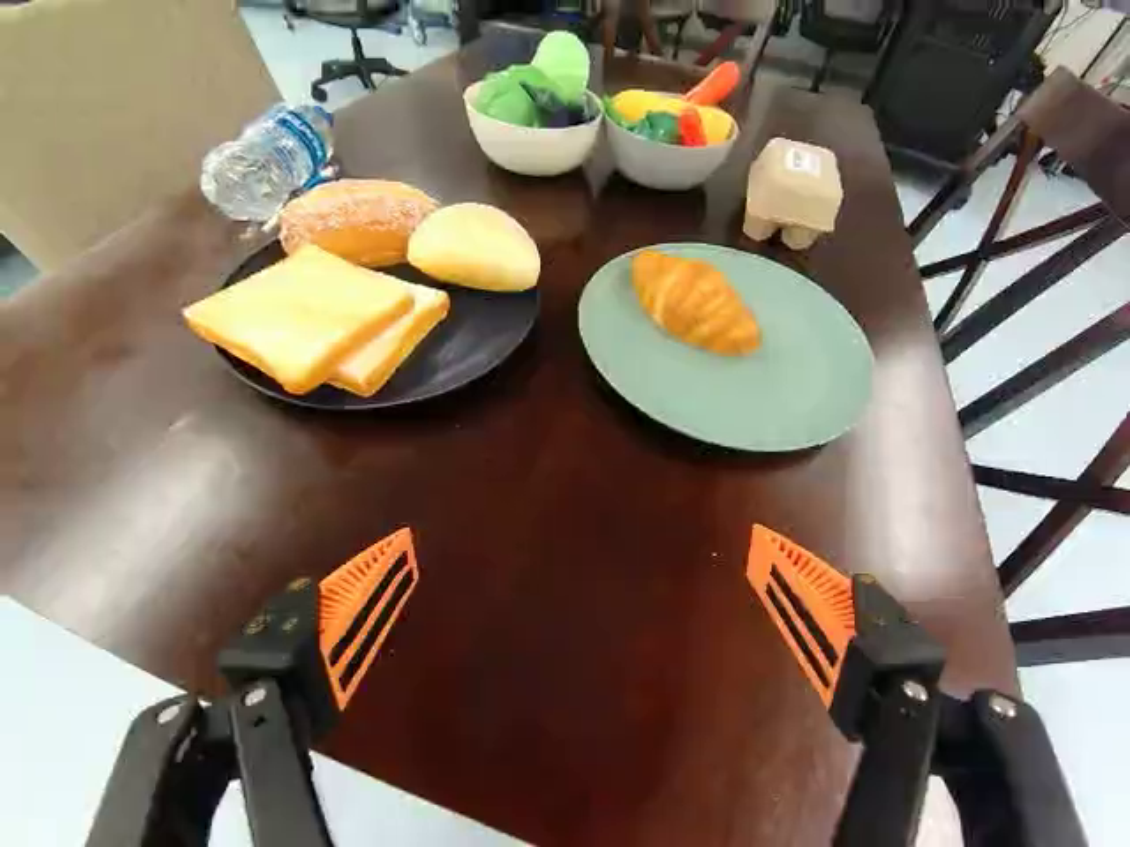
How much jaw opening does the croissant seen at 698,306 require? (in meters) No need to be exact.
Best guess: 0.07 m.
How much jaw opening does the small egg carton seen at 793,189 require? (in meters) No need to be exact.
Best guess: 0.10 m.
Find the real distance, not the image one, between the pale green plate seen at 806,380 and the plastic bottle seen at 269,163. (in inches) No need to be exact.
21 in or so.
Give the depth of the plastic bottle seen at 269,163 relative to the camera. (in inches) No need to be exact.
About 16 in.
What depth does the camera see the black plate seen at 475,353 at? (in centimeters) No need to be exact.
The black plate seen at 475,353 sits about 34 cm away.
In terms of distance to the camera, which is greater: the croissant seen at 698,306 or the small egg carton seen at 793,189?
That's the small egg carton.
